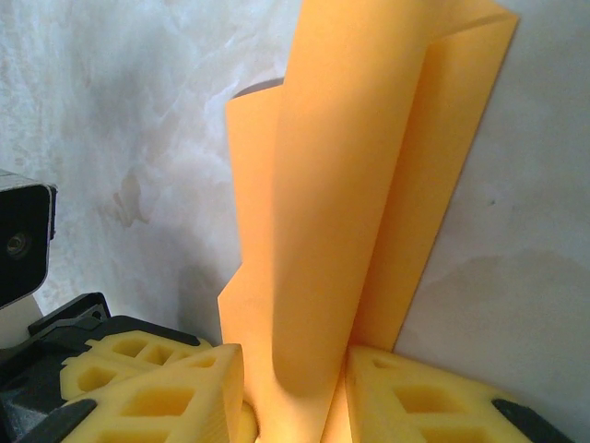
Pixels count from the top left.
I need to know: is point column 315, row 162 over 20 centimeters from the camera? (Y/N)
N
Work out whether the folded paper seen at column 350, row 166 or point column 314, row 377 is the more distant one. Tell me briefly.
Probably point column 314, row 377.
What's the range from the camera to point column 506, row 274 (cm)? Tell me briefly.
6.5 centimeters, roughly.
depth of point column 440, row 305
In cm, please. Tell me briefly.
Approximately 7.5 centimeters.
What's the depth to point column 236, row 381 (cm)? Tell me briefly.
About 8.6 centimeters from the camera.
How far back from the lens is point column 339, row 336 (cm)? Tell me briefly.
Close to 8.6 centimeters.
